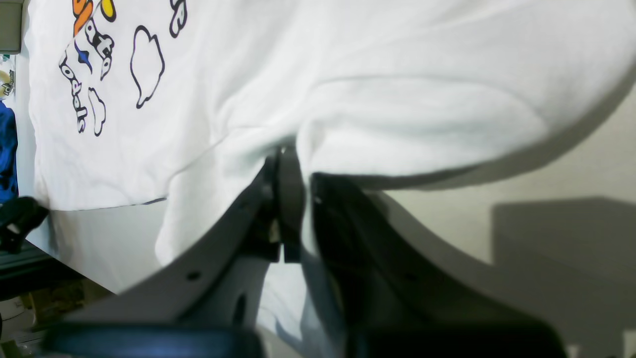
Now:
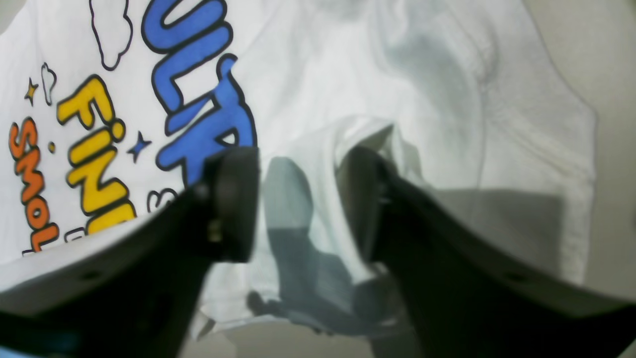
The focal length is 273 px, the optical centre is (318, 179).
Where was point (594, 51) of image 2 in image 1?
out of view
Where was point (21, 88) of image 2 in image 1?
out of view
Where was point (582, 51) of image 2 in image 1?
out of view
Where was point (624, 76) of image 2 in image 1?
out of view
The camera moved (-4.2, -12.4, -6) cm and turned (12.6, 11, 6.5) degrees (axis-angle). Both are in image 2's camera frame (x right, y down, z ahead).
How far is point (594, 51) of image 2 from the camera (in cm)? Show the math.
Same point in image 1: out of view, so can't triangulate
Depth: about 11.2 cm
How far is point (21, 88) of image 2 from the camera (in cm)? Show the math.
Same point in image 1: out of view, so can't triangulate
Depth: about 27.2 cm
